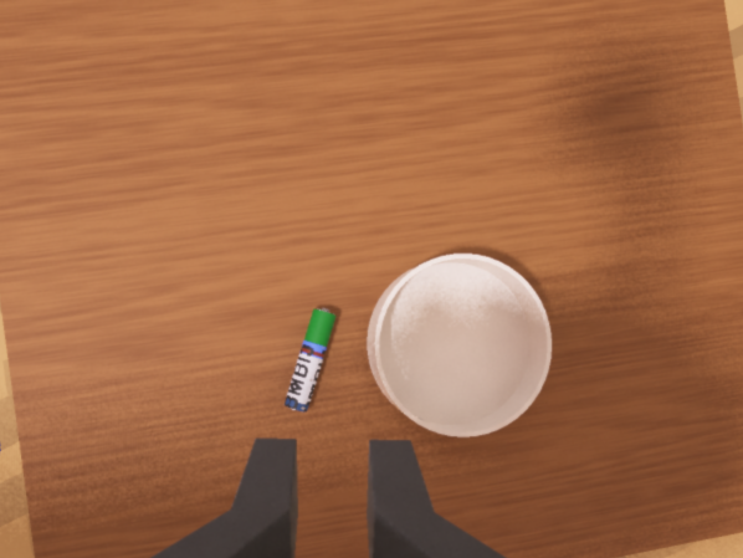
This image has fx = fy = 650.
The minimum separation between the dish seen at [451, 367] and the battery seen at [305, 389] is 0.6 inches.
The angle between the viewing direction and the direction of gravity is 12 deg.
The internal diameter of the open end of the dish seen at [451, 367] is 2.9 inches.
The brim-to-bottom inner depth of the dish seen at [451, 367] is 0.6 inches.
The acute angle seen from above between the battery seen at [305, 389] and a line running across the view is 73 deg.
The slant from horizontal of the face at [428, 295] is 0 deg.
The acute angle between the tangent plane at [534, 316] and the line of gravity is 2 deg.
